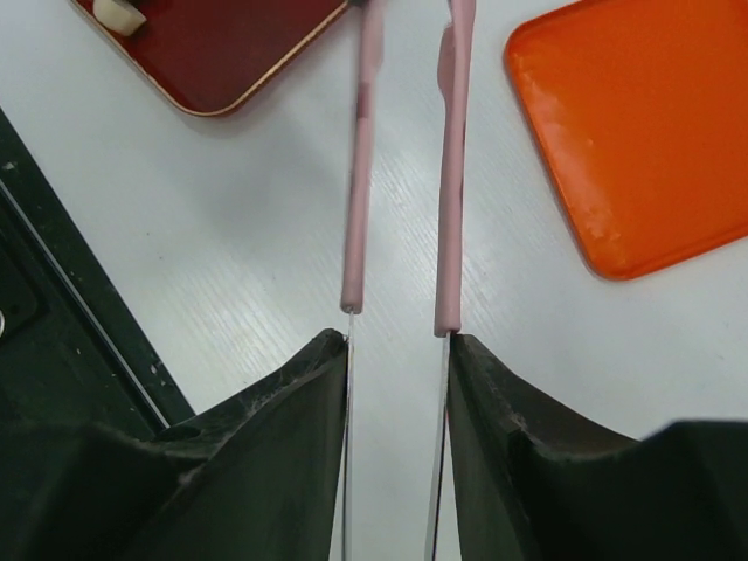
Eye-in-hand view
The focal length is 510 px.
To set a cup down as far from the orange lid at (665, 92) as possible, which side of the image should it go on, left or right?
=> left
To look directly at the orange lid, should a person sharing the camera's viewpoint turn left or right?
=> right
